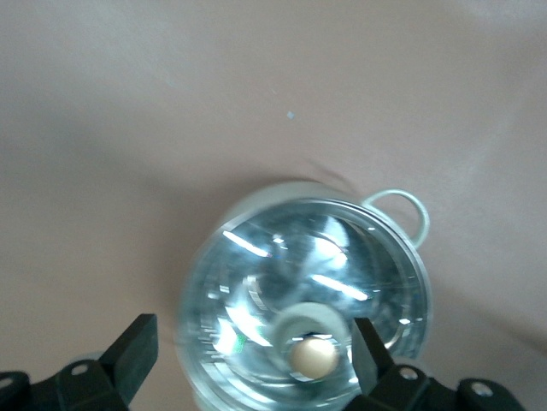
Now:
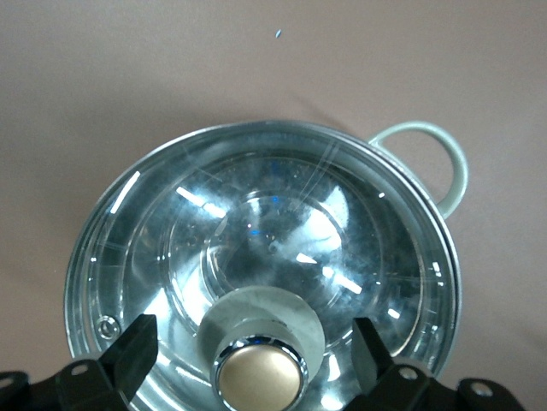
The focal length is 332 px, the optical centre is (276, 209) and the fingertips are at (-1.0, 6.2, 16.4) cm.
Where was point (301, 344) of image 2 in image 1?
[334, 335]
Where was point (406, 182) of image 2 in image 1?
[389, 230]
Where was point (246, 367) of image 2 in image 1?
[303, 353]
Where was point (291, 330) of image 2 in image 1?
[325, 329]
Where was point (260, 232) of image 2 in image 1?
[287, 262]
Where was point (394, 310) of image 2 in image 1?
[387, 309]
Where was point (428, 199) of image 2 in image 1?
[403, 238]
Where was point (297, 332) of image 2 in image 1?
[329, 330]
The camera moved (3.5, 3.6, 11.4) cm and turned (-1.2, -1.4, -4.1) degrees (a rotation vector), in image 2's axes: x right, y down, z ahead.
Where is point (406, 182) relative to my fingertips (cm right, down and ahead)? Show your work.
In image 1: (389, 230)
Lens distortion: small
Corrected for the turn = (389, 230) rotated by (1.2, 1.4, 4.1) degrees = (396, 232)
Disparity in y = 232 - 182 = 50 px
Pixels from centre = 232 - 209 = 23 px
Depth = (focal length * move down - pixels from centre * move ahead) / disparity = (332 * 3.6 - 23 * 11.4) / 50 = (1195.2 - 262.2) / 50 = 933 / 50 = 18.7 cm
Right of the camera = (x - centre x) * depth / focal length = (406 - 276) * 18.7 / 332 = 7.3 cm
Down from the camera = (y - centre y) * depth / focal length = (182 - 209) * 18.7 / 332 = -1.5 cm
From the fingertips = (right, down, depth) - fingertips = (7.3, -1.5, 18.7) - (-1.0, 6.2, 16.4) = (8.3, -7.7, 2.3) cm
Would the fingertips close on that exact spot? no
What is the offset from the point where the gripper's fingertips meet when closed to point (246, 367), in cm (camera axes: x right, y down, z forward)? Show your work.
In image 1: (303, 353)
Lens distortion: small
Corrected for the turn = (303, 353) rotated by (1.2, 1.4, 4.1) degrees = (301, 347)
Disparity in x = 301 - 246 = 55 px
Pixels from centre = 301 - 276 = 25 px
Depth = (focal length * move right - pixels from centre * move ahead) / disparity = (332 * 3.5 - 25 * 11.4) / 55 = (1162 - 285) / 55 = 877 / 55 = 15.9 cm
Right of the camera = (x - centre x) * depth / focal length = (246 - 276) * 15.9 / 332 = -1.4 cm
Down from the camera = (y - centre y) * depth / focal length = (367 - 209) * 15.9 / 332 = 7.6 cm
From the fingertips = (right, down, depth) - fingertips = (-1.4, 7.6, 15.9) - (-1.0, 6.2, 16.4) = (-0.4, 1.4, -0.5) cm
Would the fingertips close on that exact spot? maybe
